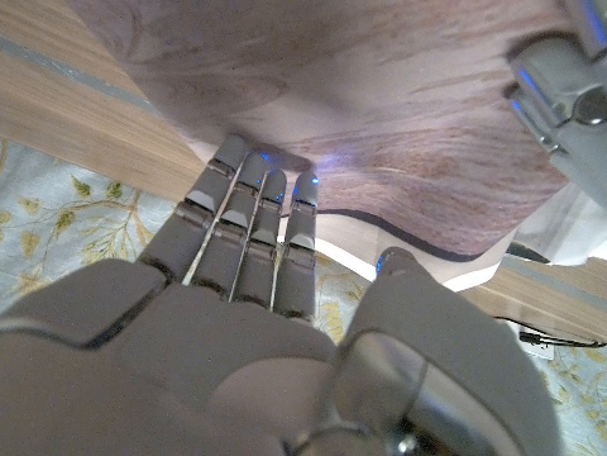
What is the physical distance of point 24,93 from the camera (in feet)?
0.858

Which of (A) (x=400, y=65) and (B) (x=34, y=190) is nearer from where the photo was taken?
(A) (x=400, y=65)

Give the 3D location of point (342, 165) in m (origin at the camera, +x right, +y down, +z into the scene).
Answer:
(0.022, -0.034, 0.169)

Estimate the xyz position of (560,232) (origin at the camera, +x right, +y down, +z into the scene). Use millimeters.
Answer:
(163, 3, 198)

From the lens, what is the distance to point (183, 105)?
148 mm

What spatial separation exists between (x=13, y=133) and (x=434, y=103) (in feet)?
1.752

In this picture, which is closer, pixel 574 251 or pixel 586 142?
pixel 586 142

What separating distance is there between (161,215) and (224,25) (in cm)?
42.1

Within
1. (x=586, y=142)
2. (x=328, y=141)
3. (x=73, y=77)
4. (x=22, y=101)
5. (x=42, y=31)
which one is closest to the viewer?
(x=586, y=142)

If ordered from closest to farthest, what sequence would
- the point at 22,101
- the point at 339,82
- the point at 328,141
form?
the point at 339,82, the point at 328,141, the point at 22,101

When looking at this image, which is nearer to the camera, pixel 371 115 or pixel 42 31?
pixel 371 115

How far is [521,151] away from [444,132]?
0.034m

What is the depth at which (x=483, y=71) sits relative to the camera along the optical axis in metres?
0.114

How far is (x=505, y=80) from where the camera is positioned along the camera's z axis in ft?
0.379

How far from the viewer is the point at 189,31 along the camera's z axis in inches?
4.49

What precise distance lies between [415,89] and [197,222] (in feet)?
0.335

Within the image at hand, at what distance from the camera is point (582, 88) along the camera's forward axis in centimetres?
9.4

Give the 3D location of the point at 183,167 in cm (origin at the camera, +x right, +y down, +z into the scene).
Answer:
(-14.6, -6.7, 32.9)

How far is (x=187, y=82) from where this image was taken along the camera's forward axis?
0.445 ft

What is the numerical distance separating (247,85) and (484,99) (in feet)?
0.332

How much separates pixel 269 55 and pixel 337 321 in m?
0.460

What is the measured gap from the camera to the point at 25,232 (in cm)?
40.1

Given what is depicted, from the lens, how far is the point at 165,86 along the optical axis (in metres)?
0.139
